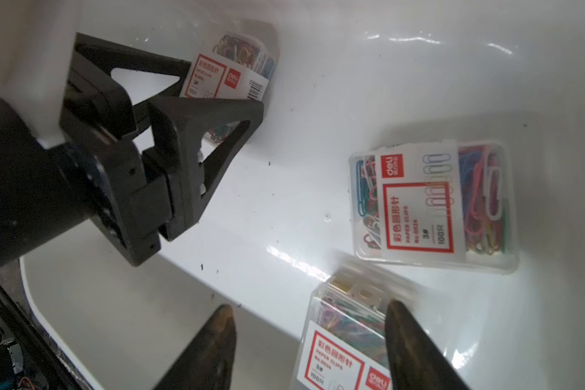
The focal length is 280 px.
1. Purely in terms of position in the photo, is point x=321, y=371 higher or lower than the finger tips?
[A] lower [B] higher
A
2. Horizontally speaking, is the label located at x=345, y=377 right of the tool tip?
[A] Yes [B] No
A
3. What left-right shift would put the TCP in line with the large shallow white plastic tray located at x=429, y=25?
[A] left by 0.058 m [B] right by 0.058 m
B
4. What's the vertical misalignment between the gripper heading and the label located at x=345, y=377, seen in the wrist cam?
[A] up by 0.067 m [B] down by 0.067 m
B
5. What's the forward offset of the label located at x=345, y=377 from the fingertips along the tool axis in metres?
0.019 m
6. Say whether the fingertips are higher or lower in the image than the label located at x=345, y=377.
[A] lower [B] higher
B
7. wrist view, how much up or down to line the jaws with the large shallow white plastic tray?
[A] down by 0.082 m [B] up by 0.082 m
B
